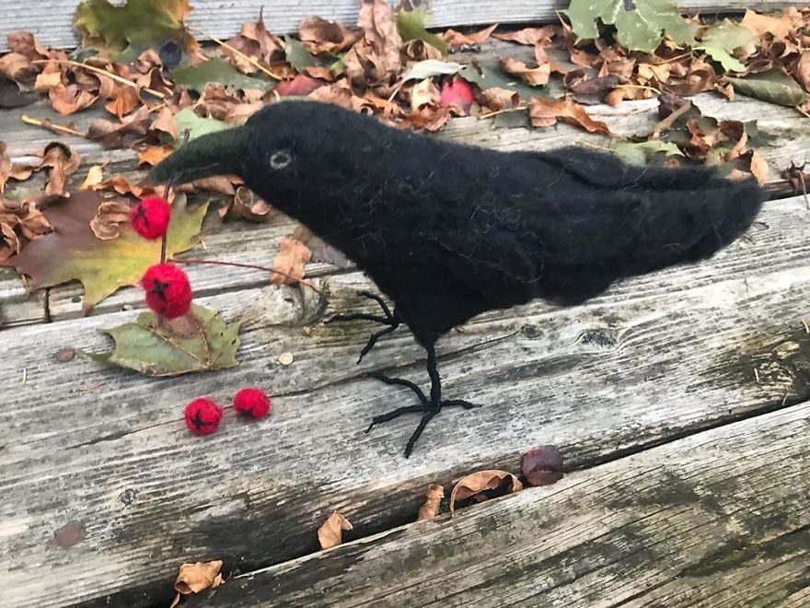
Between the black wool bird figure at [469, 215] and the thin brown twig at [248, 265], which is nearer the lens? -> The black wool bird figure
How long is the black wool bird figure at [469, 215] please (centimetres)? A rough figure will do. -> 24 cm
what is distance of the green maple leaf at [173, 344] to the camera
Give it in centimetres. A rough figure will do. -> 52 cm
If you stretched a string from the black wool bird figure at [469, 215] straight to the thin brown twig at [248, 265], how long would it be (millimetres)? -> 144 mm
